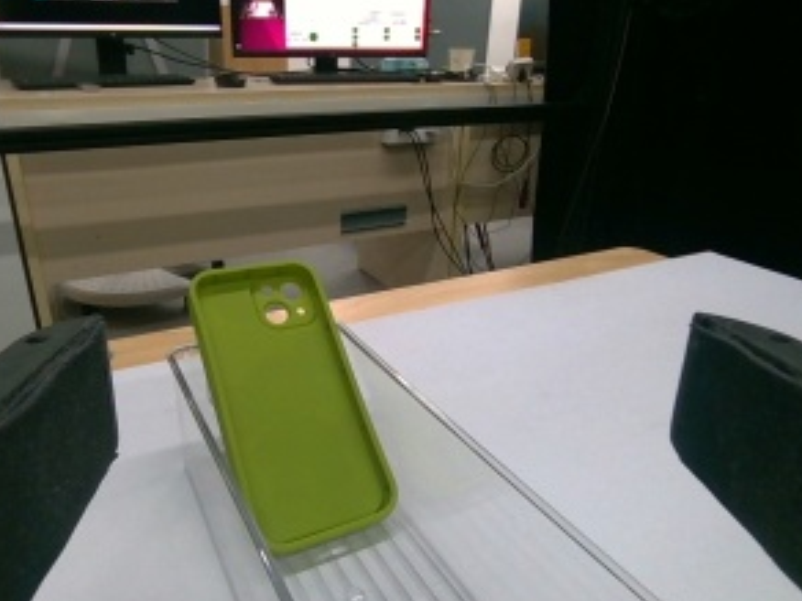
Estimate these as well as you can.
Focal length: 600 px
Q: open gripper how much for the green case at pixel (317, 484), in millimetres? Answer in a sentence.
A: A gripper closing on the green case at pixel (317, 484) needs an opening of about 74 mm.
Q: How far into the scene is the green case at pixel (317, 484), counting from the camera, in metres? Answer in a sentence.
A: From where the picture was taken, the green case at pixel (317, 484) is about 0.292 m away.
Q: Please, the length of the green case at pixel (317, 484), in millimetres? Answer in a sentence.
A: Measured along its longest side, the green case at pixel (317, 484) is about 152 mm.
